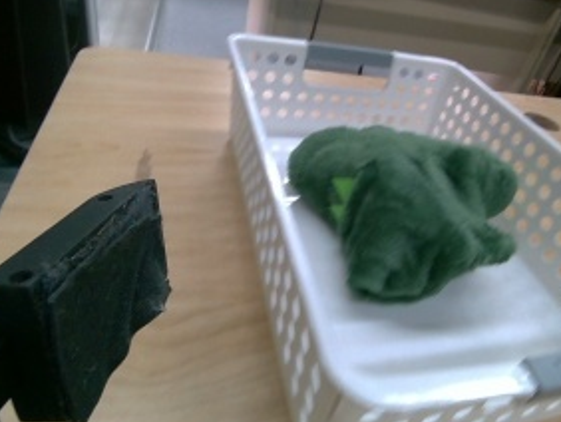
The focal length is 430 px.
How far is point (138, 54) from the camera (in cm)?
46.0
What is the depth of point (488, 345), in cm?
24.7
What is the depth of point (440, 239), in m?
0.233
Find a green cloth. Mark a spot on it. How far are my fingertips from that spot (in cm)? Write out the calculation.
Where the fingertips would meet: at (366, 196), depth ≈ 11.2 cm
Green cloth: at (398, 210), depth ≈ 24.3 cm
Forward = object depth - fingertip depth = 24.3 - 11.2 = 13.1 cm
Right of the fingertips ≈ 3.0 cm
Down from the fingertips ≈ 1.0 cm
Distance = sqrt(forward^2 + right^2 + down^2) = sqrt(13.1^2 + 3.0^2 + 1.0^2) = 13.5 cm
